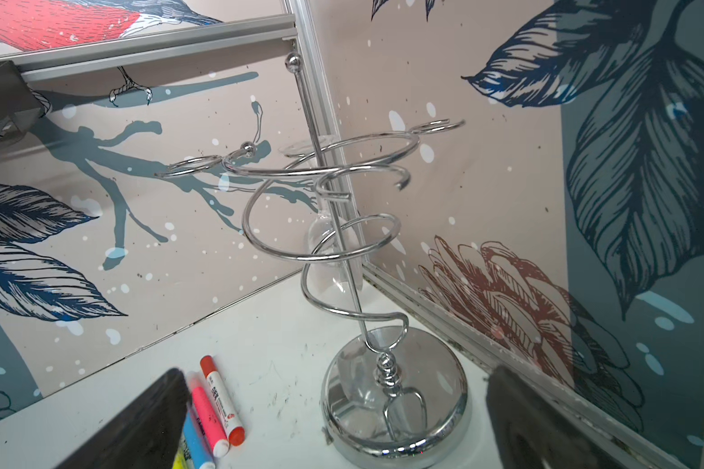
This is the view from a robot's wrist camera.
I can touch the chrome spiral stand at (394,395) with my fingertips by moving 6 cm to the right, 19 cm down and 12 cm forward.
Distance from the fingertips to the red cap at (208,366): 37 cm.
